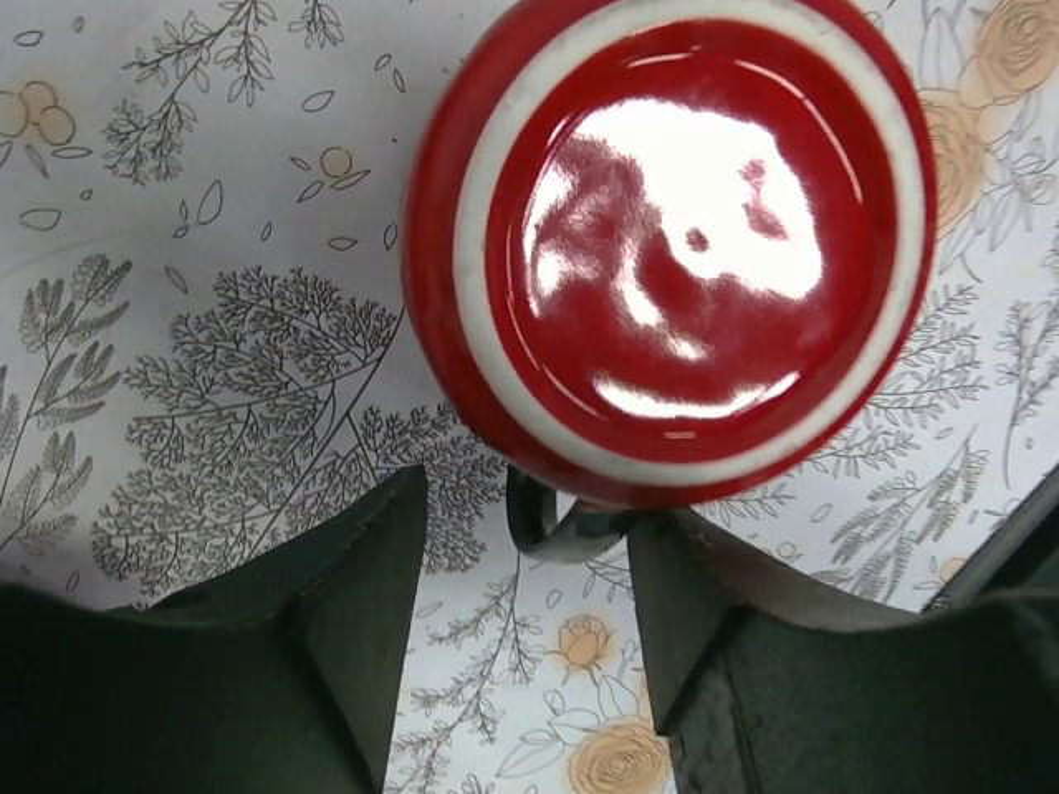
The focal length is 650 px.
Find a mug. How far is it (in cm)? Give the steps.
Position in the image: (670, 210)
Opposite edges: (419, 338), (922, 120)
Apparent span = sqrt((922 - 419)^2 + (338 - 120)^2) = 548 px
Real span ≈ 7.8 cm
Distance = focal length * real span / apparent span = 650 * 7.8 / 548 = 9.3 cm
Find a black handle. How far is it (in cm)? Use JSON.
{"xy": [583, 533], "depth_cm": 13.7}
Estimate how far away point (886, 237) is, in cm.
9.3
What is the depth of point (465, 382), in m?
0.091
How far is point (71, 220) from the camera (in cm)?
15.3
